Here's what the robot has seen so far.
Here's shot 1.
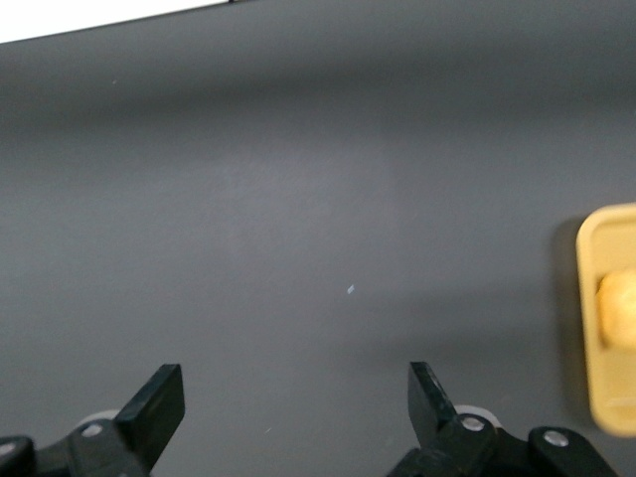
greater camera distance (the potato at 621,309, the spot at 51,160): the spot at 51,160
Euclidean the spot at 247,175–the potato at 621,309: 0.463 m
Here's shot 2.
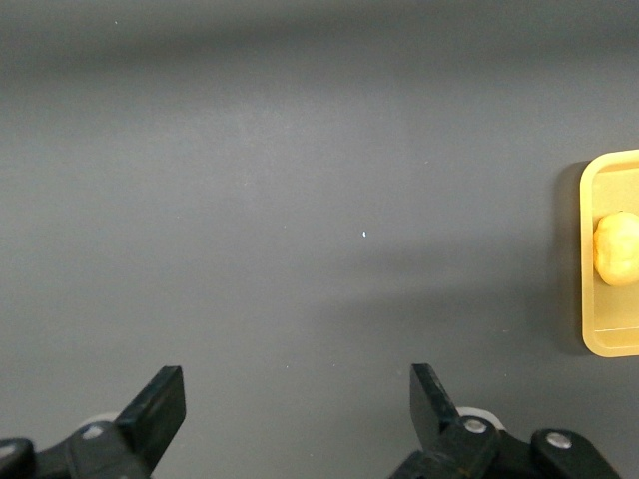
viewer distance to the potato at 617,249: 0.458 m
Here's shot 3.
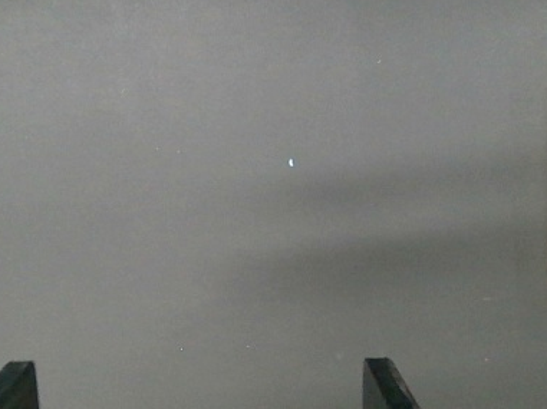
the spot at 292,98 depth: 0.519 m
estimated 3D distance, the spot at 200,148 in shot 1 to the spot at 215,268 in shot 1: 0.160 m
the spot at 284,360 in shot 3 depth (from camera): 0.579 m
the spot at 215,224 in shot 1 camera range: 0.510 m
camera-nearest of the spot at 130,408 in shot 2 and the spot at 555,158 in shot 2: the spot at 130,408 in shot 2
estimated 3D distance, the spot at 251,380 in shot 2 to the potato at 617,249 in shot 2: 0.508 m
